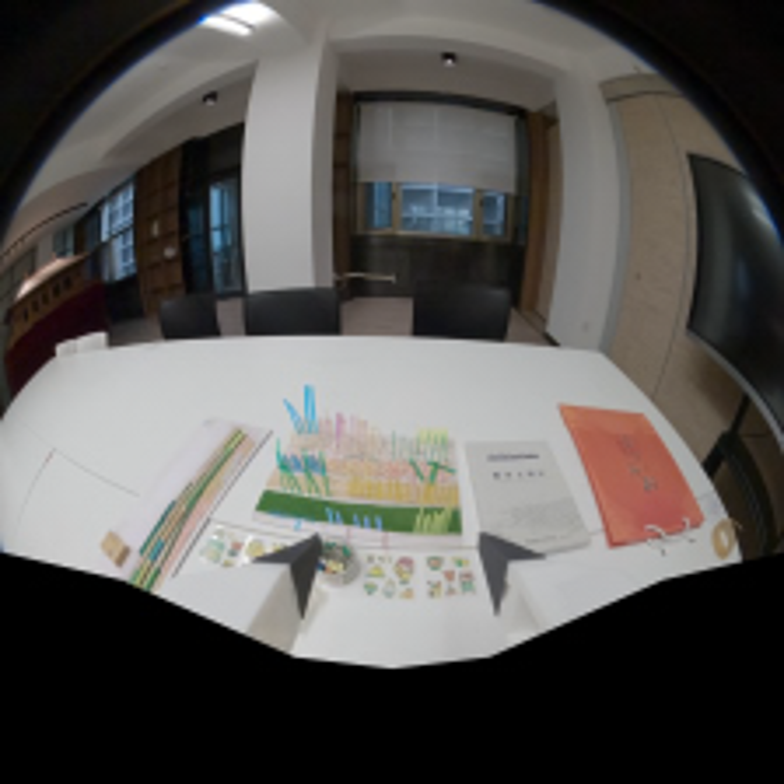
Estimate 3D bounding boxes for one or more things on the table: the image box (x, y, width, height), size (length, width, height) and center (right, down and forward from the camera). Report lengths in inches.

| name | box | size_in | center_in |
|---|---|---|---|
| clear round container | [318, 542, 42, 46] | [2.2, 1.8, 0.8] | [-2.5, 8.5, 13.2] |

